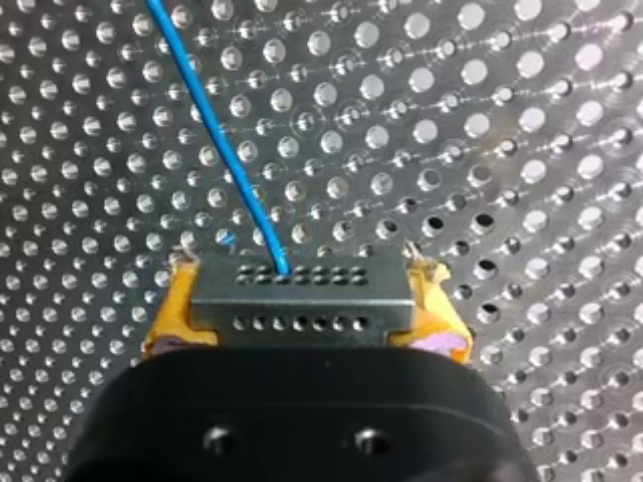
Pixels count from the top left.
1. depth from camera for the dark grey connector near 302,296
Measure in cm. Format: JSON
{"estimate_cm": 11.3}
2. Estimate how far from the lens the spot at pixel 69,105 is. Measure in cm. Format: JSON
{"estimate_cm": 29.7}
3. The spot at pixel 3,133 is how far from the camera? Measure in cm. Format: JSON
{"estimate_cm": 31.1}
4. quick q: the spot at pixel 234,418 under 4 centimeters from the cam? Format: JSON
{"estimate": false}
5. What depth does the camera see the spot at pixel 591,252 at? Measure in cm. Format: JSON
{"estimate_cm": 24.4}
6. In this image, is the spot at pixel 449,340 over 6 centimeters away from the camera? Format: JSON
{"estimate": true}
